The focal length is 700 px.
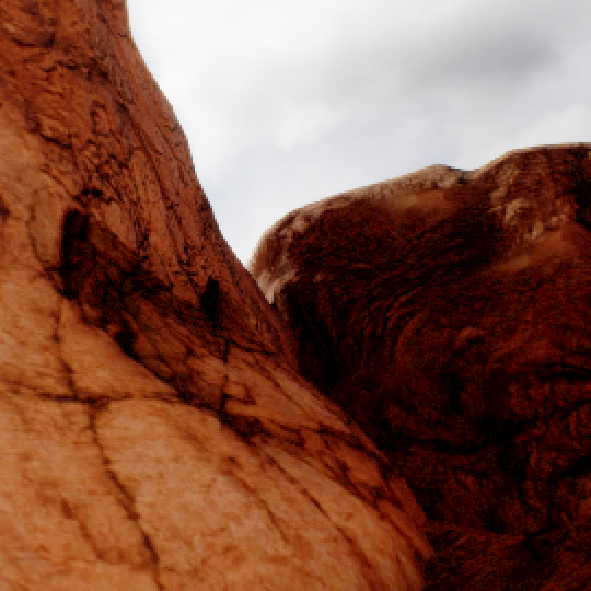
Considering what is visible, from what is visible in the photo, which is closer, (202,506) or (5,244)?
(202,506)

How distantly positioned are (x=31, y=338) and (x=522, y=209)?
50.2 feet

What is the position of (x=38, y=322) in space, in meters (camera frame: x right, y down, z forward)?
(-2.47, 0.26, 6.42)

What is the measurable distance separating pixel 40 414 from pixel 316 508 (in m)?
2.64

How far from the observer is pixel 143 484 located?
18.1 ft

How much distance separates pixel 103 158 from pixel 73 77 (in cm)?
135

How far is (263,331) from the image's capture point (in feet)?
40.1

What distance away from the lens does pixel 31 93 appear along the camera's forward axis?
8.37 m

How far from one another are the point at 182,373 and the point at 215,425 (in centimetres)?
86

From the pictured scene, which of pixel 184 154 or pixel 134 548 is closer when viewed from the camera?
pixel 134 548

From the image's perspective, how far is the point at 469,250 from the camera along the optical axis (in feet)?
63.2

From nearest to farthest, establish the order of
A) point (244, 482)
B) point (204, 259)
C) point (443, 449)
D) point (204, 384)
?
point (244, 482) → point (204, 384) → point (204, 259) → point (443, 449)

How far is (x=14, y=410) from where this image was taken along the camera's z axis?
533 centimetres

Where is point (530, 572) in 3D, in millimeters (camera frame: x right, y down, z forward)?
(1928, 2323, 6360)

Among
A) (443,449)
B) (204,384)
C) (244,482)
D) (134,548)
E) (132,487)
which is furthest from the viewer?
(443,449)

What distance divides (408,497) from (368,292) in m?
10.7

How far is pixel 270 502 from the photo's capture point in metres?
6.20

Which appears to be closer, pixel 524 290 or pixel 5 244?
pixel 5 244

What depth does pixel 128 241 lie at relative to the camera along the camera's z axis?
9054 mm

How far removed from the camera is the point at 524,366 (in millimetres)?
16875

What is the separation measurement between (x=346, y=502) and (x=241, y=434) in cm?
120

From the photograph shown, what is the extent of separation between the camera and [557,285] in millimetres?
17488

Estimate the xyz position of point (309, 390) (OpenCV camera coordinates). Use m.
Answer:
(0.14, 1.28, 9.66)
